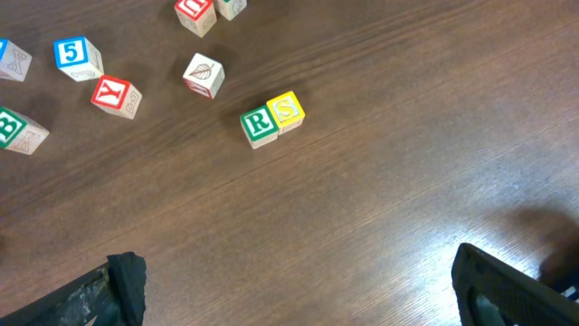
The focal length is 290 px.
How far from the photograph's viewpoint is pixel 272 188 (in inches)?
12.37

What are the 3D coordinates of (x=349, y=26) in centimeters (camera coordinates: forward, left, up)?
(35.6, -7.3, 16.7)

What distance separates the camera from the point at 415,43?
0.360m

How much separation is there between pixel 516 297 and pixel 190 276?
0.934 ft

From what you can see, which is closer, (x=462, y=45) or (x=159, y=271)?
(x=159, y=271)

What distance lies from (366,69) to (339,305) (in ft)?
0.869

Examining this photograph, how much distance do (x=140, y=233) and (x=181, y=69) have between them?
182 millimetres

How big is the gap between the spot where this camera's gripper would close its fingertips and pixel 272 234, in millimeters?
215

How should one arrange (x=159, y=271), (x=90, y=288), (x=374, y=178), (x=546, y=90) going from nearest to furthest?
(x=90, y=288), (x=159, y=271), (x=374, y=178), (x=546, y=90)

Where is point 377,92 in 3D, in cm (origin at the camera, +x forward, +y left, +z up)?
(34.4, -10.3, 8.3)

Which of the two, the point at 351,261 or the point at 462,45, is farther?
the point at 462,45

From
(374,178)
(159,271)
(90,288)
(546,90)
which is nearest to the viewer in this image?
(90,288)

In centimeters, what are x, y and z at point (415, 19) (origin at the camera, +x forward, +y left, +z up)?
(36.6, -15.8, 18.1)

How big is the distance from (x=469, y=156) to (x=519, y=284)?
0.318 meters

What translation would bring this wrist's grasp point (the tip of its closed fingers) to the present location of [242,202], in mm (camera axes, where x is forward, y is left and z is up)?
(214, 48, -7)

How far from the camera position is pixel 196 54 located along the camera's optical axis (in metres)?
0.300

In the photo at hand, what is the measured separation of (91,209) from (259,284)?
7.31 inches

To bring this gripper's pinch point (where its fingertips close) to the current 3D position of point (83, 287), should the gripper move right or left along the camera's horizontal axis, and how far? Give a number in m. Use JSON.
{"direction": "left", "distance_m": 0.049}

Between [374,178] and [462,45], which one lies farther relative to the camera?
[462,45]

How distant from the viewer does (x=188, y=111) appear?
0.321 m

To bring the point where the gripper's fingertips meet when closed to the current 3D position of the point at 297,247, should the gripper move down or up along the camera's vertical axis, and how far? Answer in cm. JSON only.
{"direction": "down", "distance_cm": 5.4}

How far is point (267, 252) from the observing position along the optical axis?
0.993 ft

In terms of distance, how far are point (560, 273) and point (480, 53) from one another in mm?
270

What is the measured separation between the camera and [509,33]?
1.227ft

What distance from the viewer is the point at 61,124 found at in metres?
0.307

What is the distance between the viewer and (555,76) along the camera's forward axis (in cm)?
36.8

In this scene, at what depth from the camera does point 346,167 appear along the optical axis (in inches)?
12.80
